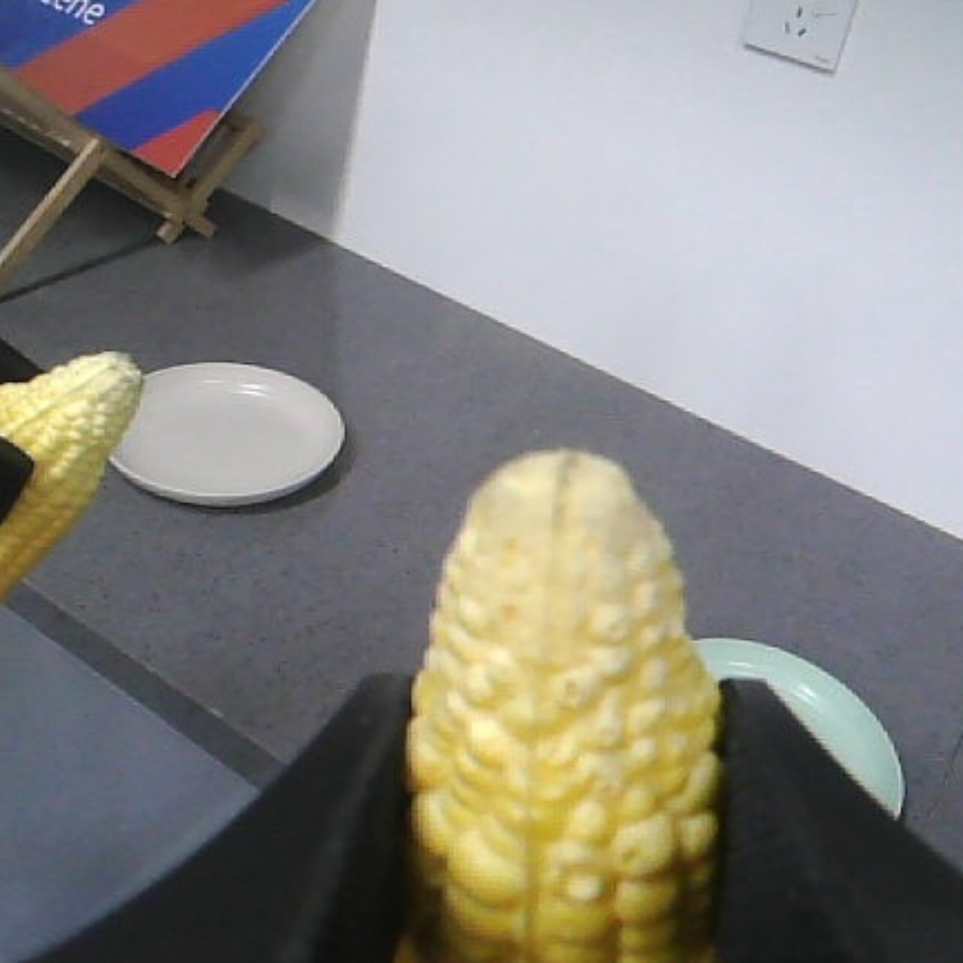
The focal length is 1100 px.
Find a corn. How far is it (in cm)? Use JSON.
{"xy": [561, 763], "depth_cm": 10.3}
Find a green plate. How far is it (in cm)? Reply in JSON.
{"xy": [823, 706], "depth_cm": 81.1}
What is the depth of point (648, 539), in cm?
11.4
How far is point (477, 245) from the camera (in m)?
1.202
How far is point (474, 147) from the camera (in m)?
1.147
